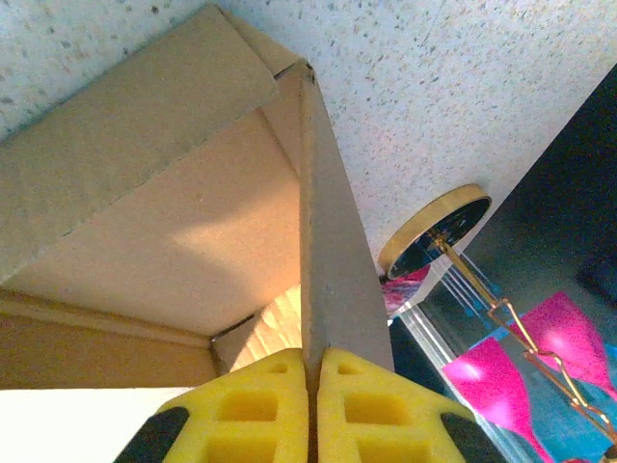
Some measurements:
### If you measured straight from the spot at pixel [507, 145] to the spot at pixel [62, 246] with a ruler, what would you get? (in centimeters)
40.3 centimetres

### Find the distance between the spot at pixel [96, 104] and the camera. (in centimeters)
12.4 centimetres

### How much more distant from the viewpoint is the spot at pixel [442, 319] than the spot at pixel [62, 246]? (in centimeters)
67.1 centimetres

### Next: the spot at pixel [271, 36] or the spot at pixel [68, 440], which is closer to the camera?
The spot at pixel [271, 36]

### what is distance of the spot at pixel [507, 145] to the camera
(in centimeters)
39.2 centimetres

### What is the distance between the camera and the spot at pixel [544, 213]? (in centimeters)
51.3 centimetres

